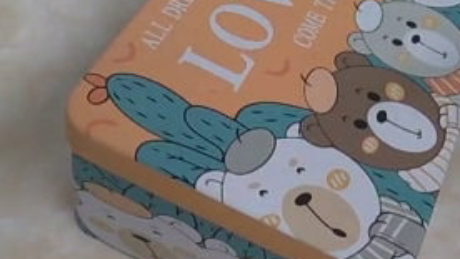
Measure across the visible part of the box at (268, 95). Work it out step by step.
Actual size ~ 12.7 cm
Edges: (129, 26), (442, 183)
Size in the image = sqrt((442 - 129)**2 + (183 - 26)**2) = 350 px
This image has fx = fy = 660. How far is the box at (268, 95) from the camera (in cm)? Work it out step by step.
Depth = focal length * actual size / size in the image = 660 * 12.7 / 350 = 23.9 cm
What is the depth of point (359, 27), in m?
0.265
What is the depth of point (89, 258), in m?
0.274
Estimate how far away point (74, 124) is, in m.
0.219
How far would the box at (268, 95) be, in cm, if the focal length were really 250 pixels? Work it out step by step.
Depth = focal length * actual size / size in the image = 250 * 12.7 / 350 = 9.1 cm
